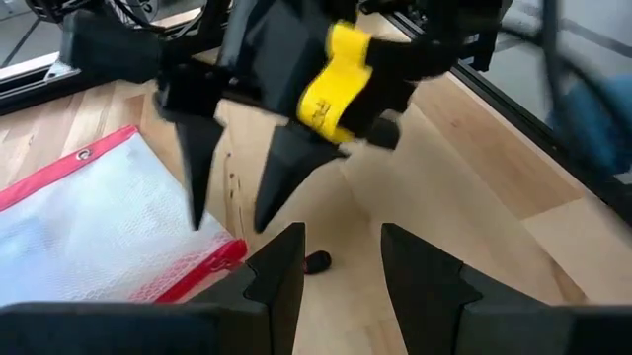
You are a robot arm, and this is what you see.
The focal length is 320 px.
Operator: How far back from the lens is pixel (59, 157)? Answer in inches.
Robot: About 13.6 inches.
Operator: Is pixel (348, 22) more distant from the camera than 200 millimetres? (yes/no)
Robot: No.
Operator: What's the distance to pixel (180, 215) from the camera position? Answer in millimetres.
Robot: About 256 millimetres.
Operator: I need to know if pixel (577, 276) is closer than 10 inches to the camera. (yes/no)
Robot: Yes.
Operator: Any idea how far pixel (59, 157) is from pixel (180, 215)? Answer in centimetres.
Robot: About 20.1 centimetres.
